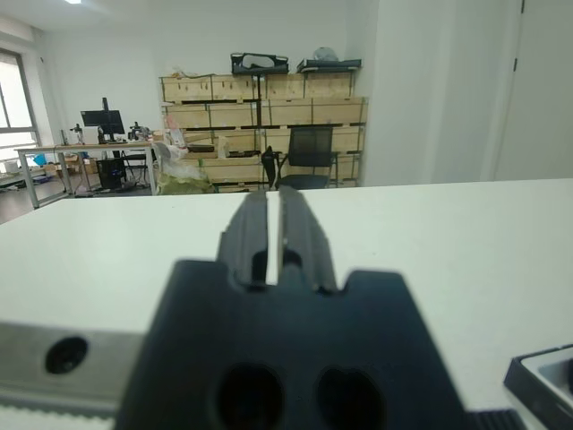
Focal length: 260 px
Q: Pick the farther one: point (516,238) or point (365,51).
A: Point (365,51).
Q: Pick the farther one: point (449,127) or point (117,80).
A: Point (117,80).
Q: Pick the farther one: point (481,173) or point (55,24).
A: Point (55,24).
